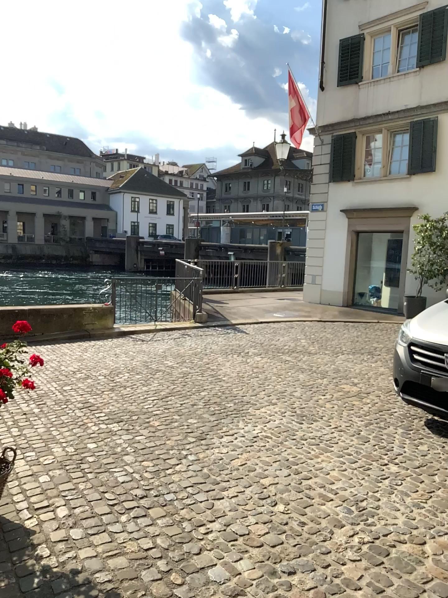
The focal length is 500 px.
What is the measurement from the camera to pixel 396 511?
9.51 ft

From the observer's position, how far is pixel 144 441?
396 centimetres

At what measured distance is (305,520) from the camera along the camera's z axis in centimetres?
276

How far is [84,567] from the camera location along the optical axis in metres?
2.34

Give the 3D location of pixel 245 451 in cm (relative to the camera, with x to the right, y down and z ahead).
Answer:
(15, 116, 375)

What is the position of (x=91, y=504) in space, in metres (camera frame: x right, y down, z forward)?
(-0.78, 1.21, 2.92)

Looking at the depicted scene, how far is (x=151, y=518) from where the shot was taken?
109 inches

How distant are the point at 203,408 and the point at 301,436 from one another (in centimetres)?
109

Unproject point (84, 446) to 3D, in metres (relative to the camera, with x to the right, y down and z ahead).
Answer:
(-1.09, 1.15, 3.87)

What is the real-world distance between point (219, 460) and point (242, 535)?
973 millimetres

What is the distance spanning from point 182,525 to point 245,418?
1836 millimetres

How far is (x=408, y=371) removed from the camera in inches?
180

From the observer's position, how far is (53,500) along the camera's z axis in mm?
2975

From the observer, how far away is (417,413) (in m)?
4.66

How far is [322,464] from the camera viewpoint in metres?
3.51
